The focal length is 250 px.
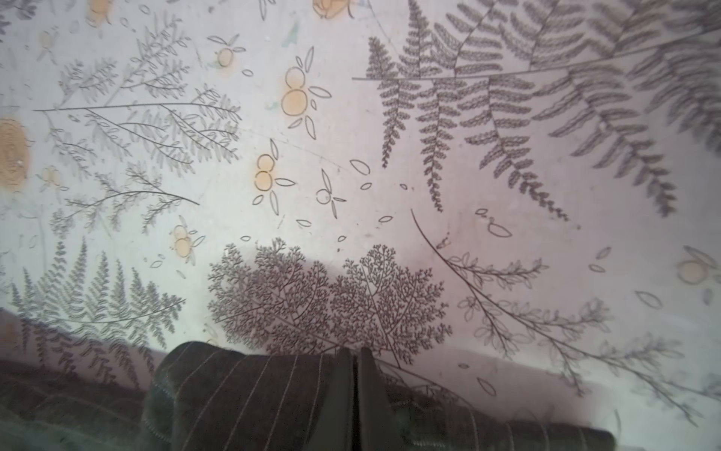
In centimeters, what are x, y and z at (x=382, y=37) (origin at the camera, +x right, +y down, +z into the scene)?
(1.0, -6.9, 10.2)

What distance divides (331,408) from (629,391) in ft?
0.350

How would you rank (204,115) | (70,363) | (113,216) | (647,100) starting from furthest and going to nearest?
(70,363) > (113,216) > (204,115) > (647,100)

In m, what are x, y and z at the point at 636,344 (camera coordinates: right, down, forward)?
(0.097, 0.041, 0.088)

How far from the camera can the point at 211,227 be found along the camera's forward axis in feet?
0.432

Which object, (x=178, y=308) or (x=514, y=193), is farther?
(x=178, y=308)

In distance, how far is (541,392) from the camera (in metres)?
0.097

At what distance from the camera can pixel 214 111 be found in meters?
0.126

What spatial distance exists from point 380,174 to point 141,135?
13.5 centimetres

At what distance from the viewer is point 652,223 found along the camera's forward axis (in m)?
0.084

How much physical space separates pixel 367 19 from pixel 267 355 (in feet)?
0.497

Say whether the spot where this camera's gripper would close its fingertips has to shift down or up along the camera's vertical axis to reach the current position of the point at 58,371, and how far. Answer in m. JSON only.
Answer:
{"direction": "down", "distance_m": 0.047}

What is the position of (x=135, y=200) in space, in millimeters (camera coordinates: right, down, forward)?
(-126, -10, 144)

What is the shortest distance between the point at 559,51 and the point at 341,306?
0.123 m

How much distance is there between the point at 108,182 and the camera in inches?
5.84

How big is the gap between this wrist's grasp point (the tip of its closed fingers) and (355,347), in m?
0.022

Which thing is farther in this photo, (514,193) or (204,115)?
(204,115)

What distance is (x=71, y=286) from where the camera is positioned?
164 mm

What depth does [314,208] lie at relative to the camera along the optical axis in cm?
11.6

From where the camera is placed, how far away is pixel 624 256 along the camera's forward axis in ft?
0.286

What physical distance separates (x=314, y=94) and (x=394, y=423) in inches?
4.46

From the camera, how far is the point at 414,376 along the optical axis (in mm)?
110

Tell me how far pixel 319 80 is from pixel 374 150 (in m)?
0.038

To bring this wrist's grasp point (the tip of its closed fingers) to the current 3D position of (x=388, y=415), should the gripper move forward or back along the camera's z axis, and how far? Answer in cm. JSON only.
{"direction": "back", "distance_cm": 3.1}

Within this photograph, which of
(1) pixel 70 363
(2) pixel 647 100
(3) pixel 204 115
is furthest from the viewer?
(1) pixel 70 363

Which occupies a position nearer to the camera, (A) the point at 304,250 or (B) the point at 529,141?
(B) the point at 529,141

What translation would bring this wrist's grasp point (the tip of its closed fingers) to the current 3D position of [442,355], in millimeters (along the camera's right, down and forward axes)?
(37, 3, 12)
